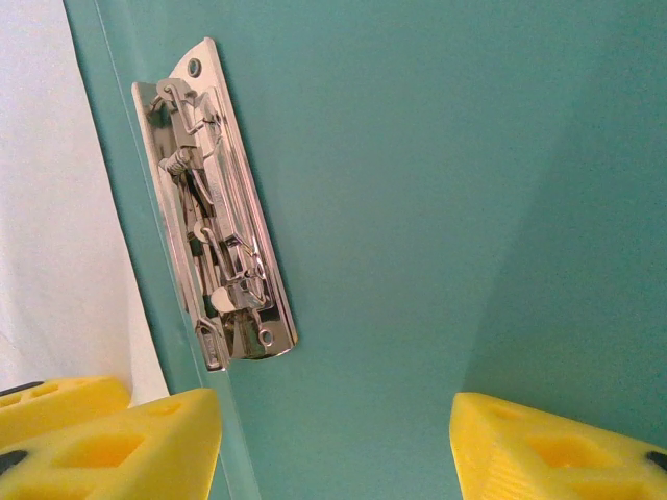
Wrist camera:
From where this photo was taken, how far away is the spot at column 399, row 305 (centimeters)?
10.2 cm
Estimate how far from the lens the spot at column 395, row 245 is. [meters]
0.102 m
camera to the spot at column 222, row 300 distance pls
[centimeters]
12.0 cm
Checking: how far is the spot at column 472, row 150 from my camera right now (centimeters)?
8.9 cm
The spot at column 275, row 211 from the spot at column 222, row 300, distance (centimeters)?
3.0 cm
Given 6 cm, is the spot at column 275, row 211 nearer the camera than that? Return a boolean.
false
